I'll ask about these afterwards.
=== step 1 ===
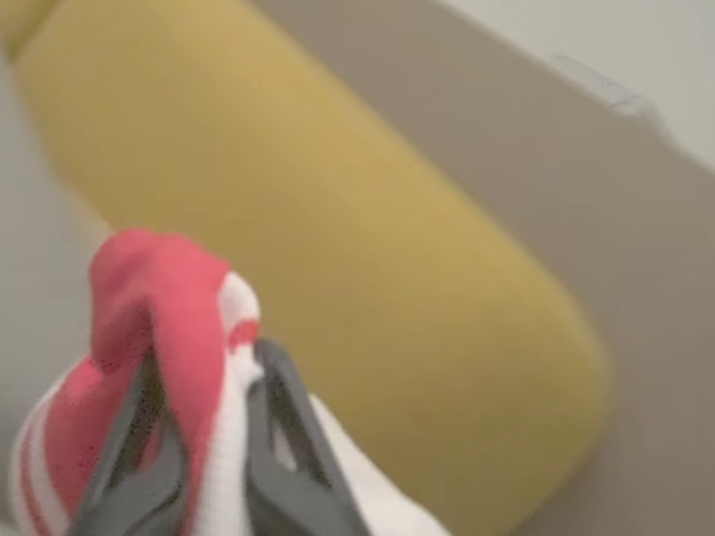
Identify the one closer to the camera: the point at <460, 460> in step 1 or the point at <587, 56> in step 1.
point at <460, 460> in step 1
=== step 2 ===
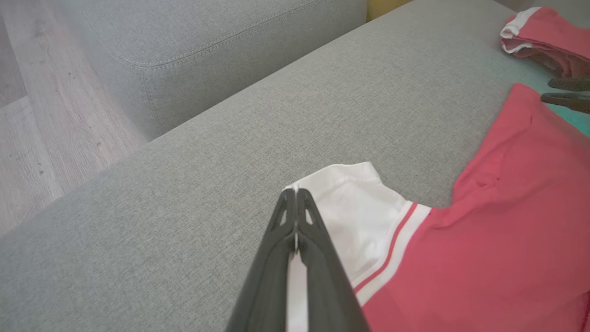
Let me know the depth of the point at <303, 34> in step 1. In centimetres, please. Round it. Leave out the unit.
152
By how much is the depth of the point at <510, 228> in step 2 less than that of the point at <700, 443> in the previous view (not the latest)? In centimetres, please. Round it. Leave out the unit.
67
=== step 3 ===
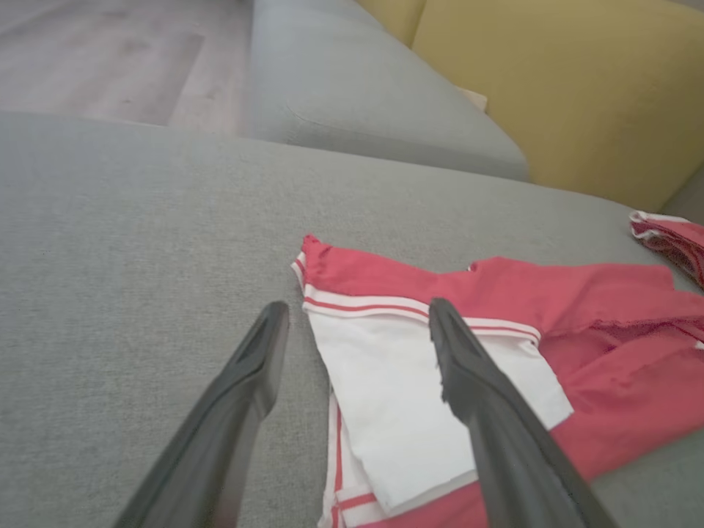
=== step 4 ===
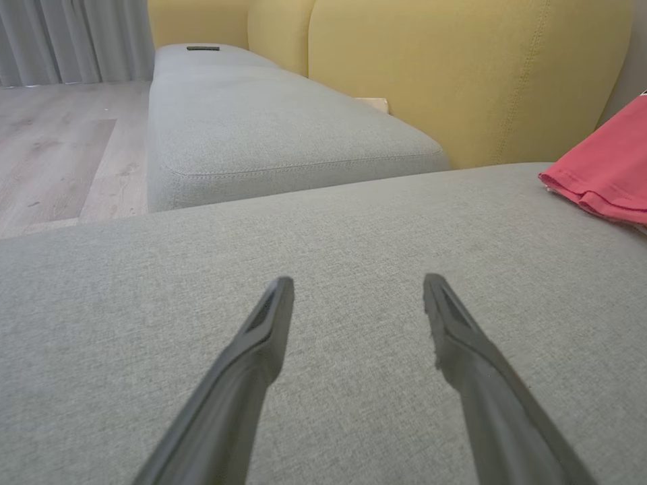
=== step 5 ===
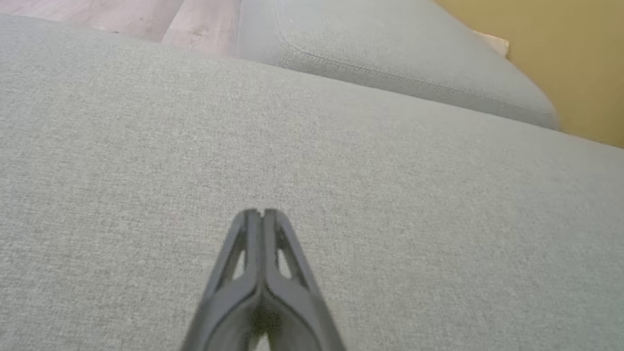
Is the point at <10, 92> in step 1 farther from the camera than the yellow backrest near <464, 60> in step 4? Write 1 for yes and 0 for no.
1
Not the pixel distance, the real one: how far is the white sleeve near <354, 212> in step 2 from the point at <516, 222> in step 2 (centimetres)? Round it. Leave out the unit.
14
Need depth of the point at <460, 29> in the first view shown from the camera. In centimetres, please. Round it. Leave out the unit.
129
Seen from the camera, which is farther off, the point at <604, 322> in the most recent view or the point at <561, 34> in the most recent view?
point at <561, 34> in the most recent view
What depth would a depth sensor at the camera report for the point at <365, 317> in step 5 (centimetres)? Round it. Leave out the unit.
23
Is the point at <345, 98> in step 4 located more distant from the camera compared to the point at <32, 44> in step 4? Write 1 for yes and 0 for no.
0
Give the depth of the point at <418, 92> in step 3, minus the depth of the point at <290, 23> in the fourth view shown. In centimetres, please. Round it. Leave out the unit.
-74
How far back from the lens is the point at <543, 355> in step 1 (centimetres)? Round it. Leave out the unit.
74
